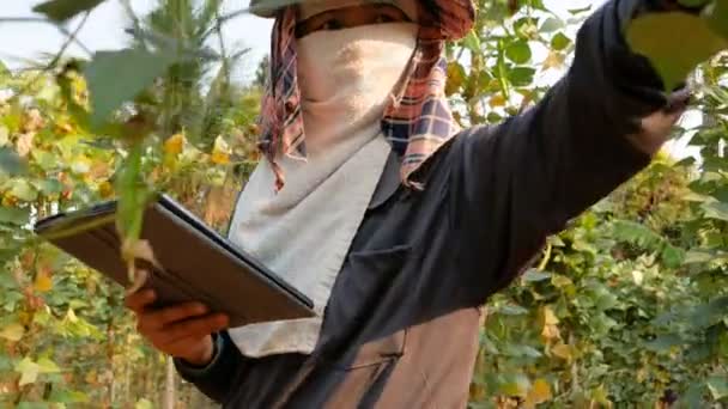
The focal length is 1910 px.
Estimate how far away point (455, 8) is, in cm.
240.5
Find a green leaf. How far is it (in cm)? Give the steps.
Position in the image: (673, 40)
Edge pixels: (626, 35), (727, 47)
Span in the image = sqrt((727 - 626)^2 + (47 - 35)^2) = 102 px
Actual span ≈ 6.4 cm
Depth = focal length * actual span / span in the image = 1910 * 6.4 / 102 = 119.8 cm
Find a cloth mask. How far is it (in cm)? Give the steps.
Position in the image: (322, 176)
Edge pixels: (262, 355), (372, 25)
Span in the image = sqrt((372 - 262)^2 + (355 - 25)^2) = 348 px
Actual span ≈ 45.1 cm
Depth = focal length * actual span / span in the image = 1910 * 45.1 / 348 = 247.5 cm
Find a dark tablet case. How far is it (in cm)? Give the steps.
Position in the image: (183, 263)
Edge pixels: (47, 218), (313, 311)
Span in the image = sqrt((313 - 47)^2 + (311 - 218)^2) = 282 px
Actual span ≈ 32.1 cm
Depth = focal length * actual span / span in the image = 1910 * 32.1 / 282 = 217.4 cm
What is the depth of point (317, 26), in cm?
242.8
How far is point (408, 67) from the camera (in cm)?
245.1
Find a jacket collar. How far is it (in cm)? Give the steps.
Position in the image: (387, 181)
Edge pixels: (374, 208), (398, 154)
Span in the image = sqrt((398 - 374)^2 + (208 - 154)^2) = 59 px
Actual span ≈ 7.6 cm
Depth = focal length * actual span / span in the image = 1910 * 7.6 / 59 = 246.0 cm
